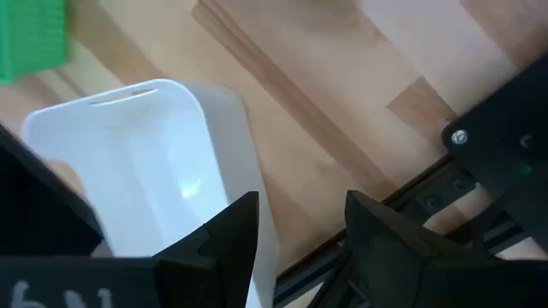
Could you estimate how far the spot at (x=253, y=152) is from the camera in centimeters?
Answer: About 24.2 cm.
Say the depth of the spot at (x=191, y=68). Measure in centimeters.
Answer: The camera is 24.1 cm from the spot at (x=191, y=68).
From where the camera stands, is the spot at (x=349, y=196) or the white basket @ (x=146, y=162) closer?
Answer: The spot at (x=349, y=196) is closer.
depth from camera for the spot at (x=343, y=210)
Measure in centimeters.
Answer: Roughly 24.9 cm.
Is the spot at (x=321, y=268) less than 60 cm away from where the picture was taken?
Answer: Yes.
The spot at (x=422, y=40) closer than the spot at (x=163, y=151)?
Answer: Yes.
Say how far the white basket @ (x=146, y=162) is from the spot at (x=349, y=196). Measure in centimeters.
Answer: Around 23.2 cm.
